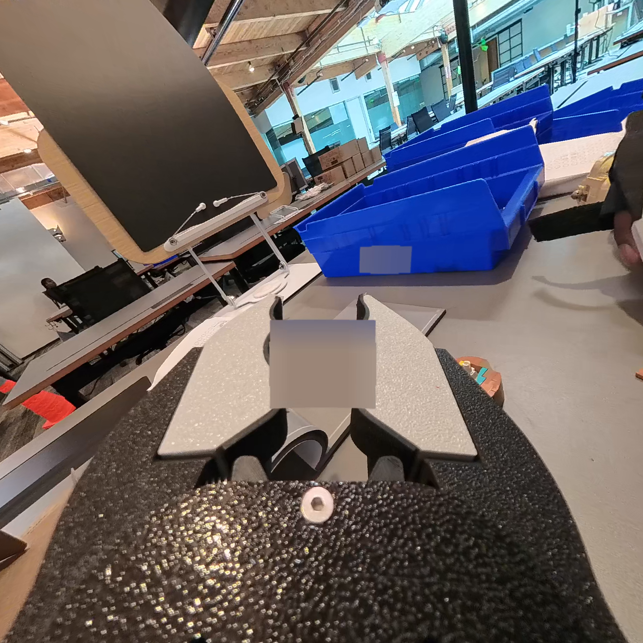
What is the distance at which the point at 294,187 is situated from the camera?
114.90 inches

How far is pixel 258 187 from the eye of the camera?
1.749 feet

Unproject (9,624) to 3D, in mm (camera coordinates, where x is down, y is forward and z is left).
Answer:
(209, 186, 214)

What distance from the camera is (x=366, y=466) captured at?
18.0 cm

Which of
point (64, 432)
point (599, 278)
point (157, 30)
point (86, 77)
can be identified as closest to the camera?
point (599, 278)

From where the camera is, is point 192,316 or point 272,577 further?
point 192,316

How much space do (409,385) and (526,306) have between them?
0.225m

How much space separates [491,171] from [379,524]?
0.500 meters

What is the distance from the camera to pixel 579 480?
13.2 centimetres

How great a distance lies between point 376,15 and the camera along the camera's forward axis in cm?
479.9

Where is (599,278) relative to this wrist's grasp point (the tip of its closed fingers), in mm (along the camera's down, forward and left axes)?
(-26, 88, -239)

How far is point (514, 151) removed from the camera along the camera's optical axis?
0.372 m

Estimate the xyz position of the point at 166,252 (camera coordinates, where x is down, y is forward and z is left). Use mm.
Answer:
(-119, 462, 266)

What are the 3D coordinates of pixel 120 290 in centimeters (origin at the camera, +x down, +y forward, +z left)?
(-24.2, 213.0, 158.8)

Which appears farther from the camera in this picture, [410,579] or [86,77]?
[86,77]

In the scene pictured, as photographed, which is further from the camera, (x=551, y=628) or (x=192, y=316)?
(x=192, y=316)

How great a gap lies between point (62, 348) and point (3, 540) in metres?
1.938

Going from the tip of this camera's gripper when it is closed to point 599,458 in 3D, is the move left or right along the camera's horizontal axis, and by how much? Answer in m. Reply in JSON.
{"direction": "right", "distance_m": 0.141}

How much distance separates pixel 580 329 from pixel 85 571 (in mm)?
280

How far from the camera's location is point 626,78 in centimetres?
138.0

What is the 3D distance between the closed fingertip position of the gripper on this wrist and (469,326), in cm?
17.3

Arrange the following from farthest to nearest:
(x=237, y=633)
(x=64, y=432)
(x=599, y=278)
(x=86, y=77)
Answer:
(x=86, y=77) > (x=64, y=432) > (x=599, y=278) > (x=237, y=633)

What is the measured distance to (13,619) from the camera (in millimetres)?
188

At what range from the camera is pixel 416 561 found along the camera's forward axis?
43mm

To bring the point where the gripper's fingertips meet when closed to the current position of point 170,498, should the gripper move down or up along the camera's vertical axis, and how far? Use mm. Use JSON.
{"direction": "down", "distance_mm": 46}

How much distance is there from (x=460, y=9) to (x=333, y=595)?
5.569 ft

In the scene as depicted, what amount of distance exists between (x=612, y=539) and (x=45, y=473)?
1.699 ft
